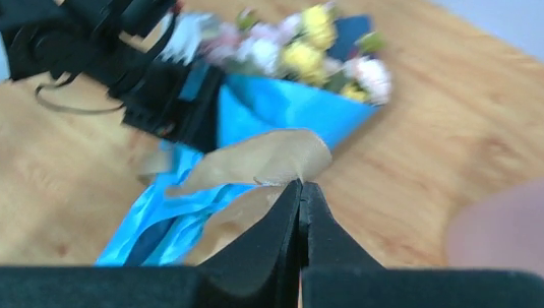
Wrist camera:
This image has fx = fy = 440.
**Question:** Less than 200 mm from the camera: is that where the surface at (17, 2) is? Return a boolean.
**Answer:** false

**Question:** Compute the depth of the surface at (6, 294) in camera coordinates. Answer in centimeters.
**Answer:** 3.5 cm

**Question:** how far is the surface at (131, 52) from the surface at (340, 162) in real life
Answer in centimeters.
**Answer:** 28.7 cm

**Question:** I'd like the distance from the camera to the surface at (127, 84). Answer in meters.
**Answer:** 0.470 m

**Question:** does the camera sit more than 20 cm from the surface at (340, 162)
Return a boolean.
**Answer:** true

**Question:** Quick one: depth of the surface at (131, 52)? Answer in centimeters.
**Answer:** 45.6 cm

